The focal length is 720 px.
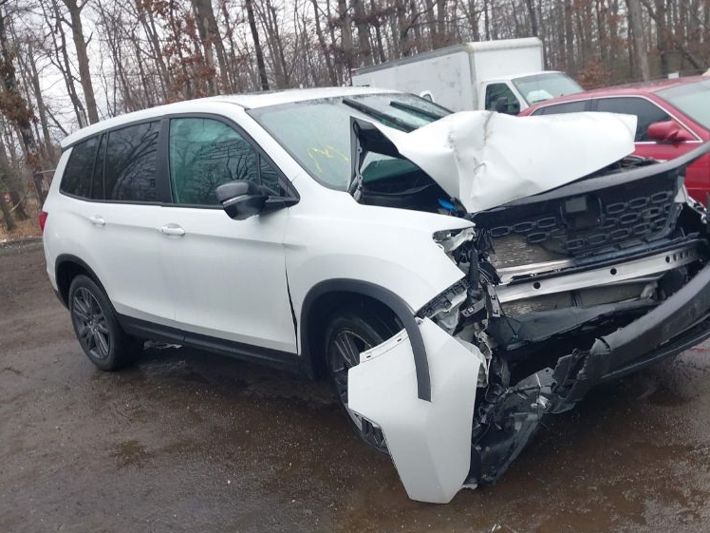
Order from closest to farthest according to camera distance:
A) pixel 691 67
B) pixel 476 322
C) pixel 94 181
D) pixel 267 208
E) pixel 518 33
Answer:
pixel 476 322 < pixel 267 208 < pixel 94 181 < pixel 691 67 < pixel 518 33

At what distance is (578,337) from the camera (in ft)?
11.5

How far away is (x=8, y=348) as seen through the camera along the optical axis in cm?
701

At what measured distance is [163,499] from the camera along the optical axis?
148 inches

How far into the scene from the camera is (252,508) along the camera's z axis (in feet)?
11.6

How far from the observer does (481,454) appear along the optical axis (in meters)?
3.12

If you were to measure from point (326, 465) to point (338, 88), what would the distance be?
8.53 feet

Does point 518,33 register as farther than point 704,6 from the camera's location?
Yes

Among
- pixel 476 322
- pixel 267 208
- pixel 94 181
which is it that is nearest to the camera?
pixel 476 322

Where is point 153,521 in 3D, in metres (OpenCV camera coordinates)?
(-1.00, 1.27, 3.56)

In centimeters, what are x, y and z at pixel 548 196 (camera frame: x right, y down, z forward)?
(89, -32, 333)

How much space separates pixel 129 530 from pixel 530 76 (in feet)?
39.9

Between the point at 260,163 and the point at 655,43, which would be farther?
the point at 655,43

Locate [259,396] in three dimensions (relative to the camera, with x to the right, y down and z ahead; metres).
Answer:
(-0.66, 0.90, 4.94)

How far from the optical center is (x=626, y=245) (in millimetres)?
3492

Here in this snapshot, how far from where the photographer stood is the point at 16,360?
6.55 meters

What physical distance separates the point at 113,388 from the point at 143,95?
34.8m

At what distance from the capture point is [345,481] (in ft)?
12.0

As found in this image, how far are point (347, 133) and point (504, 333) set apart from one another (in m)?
1.66

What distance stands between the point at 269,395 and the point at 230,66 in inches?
818

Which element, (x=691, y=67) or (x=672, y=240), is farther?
(x=691, y=67)

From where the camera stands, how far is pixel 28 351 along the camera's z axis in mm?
6815

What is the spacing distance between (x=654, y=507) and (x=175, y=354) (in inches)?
162
